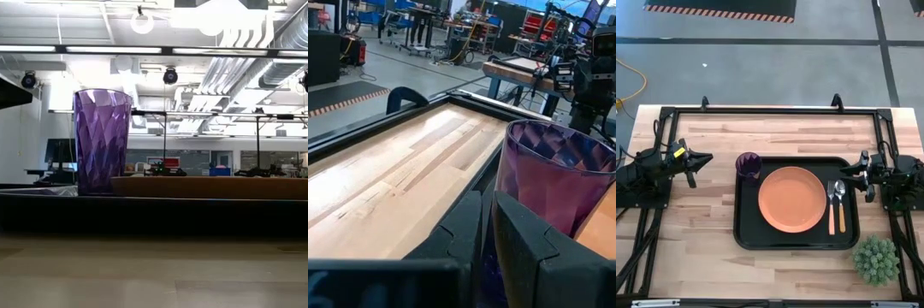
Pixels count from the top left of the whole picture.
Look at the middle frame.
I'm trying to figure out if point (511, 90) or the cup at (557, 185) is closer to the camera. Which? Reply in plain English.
Between the cup at (557, 185) and point (511, 90), the nearer to the camera turns out to be the cup at (557, 185).

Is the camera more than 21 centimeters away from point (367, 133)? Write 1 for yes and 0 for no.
1

